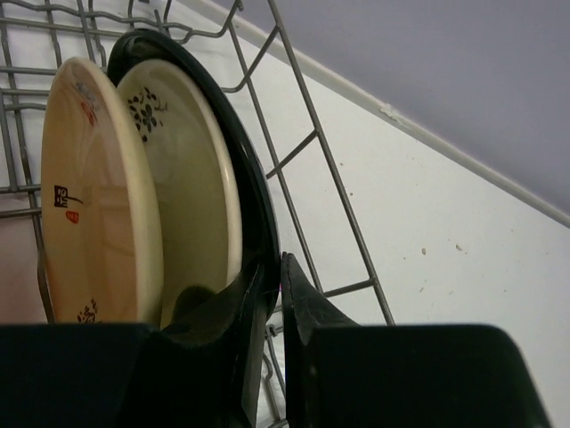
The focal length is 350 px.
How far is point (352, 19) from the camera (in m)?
0.35
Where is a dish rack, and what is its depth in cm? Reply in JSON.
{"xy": [90, 17], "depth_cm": 26.9}
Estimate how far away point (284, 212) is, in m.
0.30
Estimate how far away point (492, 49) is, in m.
0.35
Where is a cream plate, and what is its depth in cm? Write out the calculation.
Position in the image: (171, 111)
Edge pixels: (163, 60), (205, 286)
Size in pixels = √((205 − 163)² + (286 − 60)²) = 230 px
Physical size ≈ 9.3 cm
Depth = focal length × physical size / size in pixels = 350 × 9.3 / 230 = 14.2 cm
